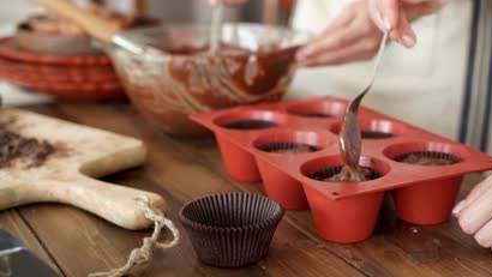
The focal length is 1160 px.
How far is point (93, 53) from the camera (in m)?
1.297
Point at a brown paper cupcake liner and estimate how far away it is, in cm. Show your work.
Location: (231, 227)
Edges: (187, 230), (277, 223)
Apparent size = sqrt((277 - 187)^2 + (230 - 223)^2) = 90 px
Physical size: about 6.7 cm
Distance = focal length * physical size / apparent size = 1160 * 6.7 / 90 = 86.4 cm
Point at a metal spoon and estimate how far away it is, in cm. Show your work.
Location: (353, 121)
Edges: (343, 162), (385, 31)
Apparent size = sqrt((385 - 343)^2 + (162 - 31)^2) = 138 px
Physical size: about 11.2 cm
Distance = focal length * physical size / apparent size = 1160 * 11.2 / 138 = 94.1 cm
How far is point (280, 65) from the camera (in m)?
1.147
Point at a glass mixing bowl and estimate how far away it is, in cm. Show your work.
Location: (204, 73)
Edges: (125, 85), (310, 37)
Apparent size = sqrt((310 - 125)^2 + (85 - 37)^2) = 191 px
Physical size: about 18.6 cm
Distance = focal length * physical size / apparent size = 1160 * 18.6 / 191 = 113.0 cm
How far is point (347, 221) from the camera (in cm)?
89.5
